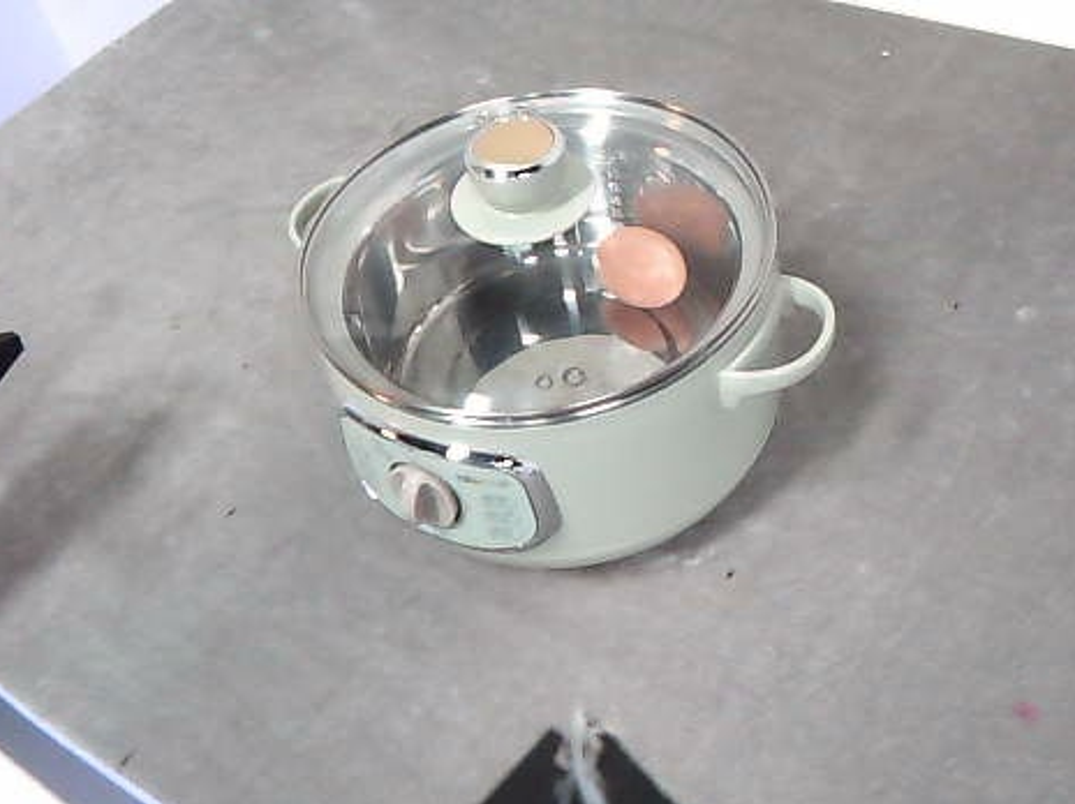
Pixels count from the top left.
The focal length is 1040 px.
Prompt: What gripper opening do I need for the egg located at <643, 264>? (Unit: centimeters) No need to be exact. Format: JSON
Response: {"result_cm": 5}

Prompt: Find the distance between the egg located at <643, 264> and the camera. (Unit: centimeters) No need to be exact. Format: JSON
Response: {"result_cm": 59}

